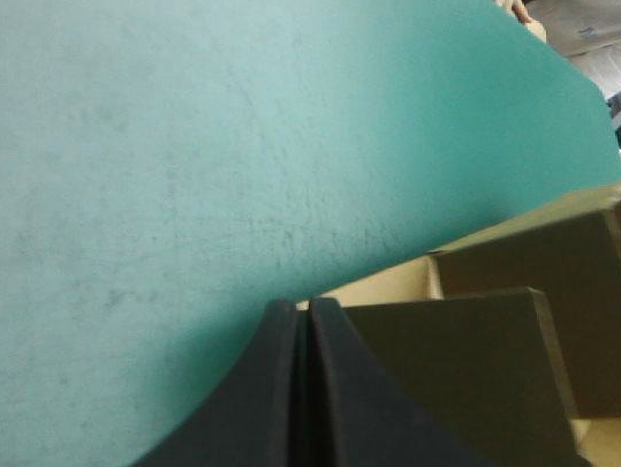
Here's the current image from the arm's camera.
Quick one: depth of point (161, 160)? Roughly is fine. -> Approximately 272 millimeters.
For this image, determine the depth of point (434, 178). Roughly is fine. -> Somewhere near 464 millimeters.
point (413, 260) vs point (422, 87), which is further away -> point (422, 87)
